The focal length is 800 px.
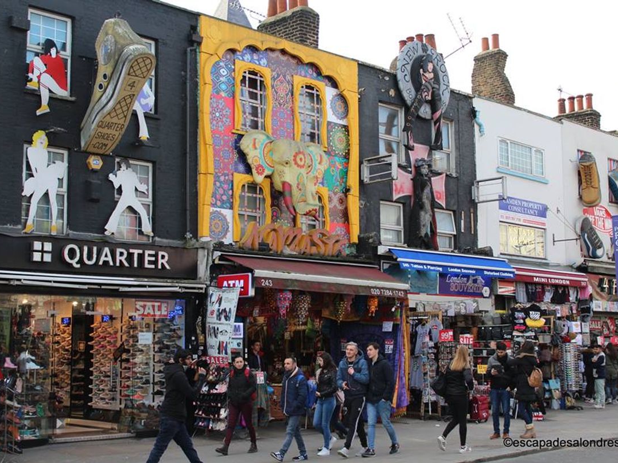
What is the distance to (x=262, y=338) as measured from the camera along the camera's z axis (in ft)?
59.9

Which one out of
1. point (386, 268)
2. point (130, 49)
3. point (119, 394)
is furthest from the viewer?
point (386, 268)

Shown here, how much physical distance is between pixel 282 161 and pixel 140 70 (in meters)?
4.78

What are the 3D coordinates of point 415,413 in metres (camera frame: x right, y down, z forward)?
(2.46, 4.23, 18.61)

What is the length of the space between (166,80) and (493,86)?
43.9 ft

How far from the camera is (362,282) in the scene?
1693 centimetres

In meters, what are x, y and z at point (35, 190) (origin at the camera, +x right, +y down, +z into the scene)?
(-4.88, -0.74, 14.34)

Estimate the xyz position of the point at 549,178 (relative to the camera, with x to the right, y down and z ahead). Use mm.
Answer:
(7560, -1661, 25236)

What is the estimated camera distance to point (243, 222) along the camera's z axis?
685 inches

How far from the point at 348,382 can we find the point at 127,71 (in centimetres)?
633

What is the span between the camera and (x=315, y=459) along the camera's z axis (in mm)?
12562

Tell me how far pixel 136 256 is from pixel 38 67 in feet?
12.6

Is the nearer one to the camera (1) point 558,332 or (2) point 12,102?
(2) point 12,102

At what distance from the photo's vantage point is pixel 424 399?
18.2m

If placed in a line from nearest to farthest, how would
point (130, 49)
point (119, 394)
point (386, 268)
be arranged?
point (130, 49)
point (119, 394)
point (386, 268)

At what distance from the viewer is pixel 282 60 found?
18.3 meters

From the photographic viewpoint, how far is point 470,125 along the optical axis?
75.3 feet

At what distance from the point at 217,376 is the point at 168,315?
5.87 feet

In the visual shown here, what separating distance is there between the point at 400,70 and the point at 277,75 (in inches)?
159

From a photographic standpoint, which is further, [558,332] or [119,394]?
[558,332]

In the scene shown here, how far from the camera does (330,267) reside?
1787 centimetres

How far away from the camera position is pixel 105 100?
46.1 ft
